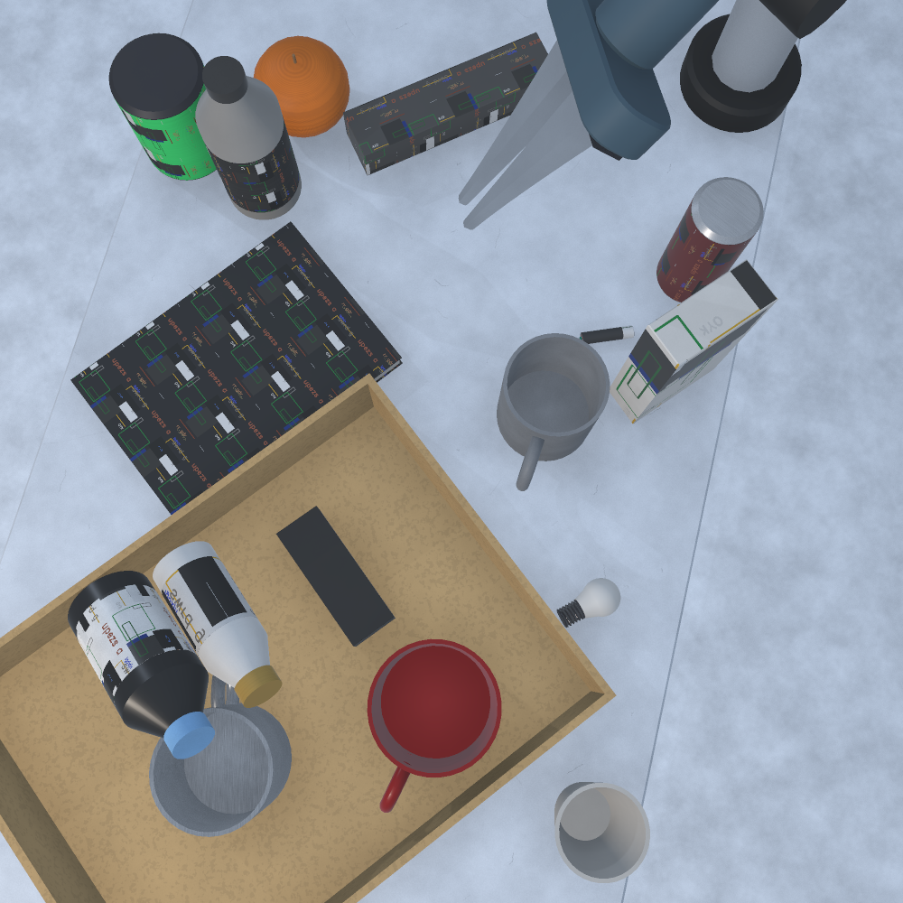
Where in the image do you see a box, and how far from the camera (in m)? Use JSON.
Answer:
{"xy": [443, 105], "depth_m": 0.867}

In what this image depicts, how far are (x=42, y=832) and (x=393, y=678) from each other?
0.279 meters

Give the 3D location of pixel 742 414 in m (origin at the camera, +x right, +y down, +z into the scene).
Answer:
(0.426, -0.054, 1.497)

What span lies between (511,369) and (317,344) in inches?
6.66

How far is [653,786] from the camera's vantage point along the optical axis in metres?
1.391

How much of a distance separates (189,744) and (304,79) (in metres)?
0.522

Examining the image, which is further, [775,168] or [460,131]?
[775,168]

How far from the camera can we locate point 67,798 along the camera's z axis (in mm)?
784

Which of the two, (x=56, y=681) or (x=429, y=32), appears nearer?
(x=56, y=681)

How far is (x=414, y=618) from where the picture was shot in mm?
814

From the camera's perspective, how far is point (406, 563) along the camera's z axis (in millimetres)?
822

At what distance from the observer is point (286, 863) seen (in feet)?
2.545

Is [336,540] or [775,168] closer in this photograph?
[336,540]

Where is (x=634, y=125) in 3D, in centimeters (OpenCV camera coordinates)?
(10.0, -17.7, 55.7)

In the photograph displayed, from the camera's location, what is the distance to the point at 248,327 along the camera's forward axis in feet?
2.779

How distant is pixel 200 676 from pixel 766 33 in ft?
2.099

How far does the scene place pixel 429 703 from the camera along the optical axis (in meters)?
0.797

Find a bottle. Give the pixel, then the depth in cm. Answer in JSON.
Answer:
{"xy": [144, 660], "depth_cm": 67.2}

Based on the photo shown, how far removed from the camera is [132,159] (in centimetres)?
157.0
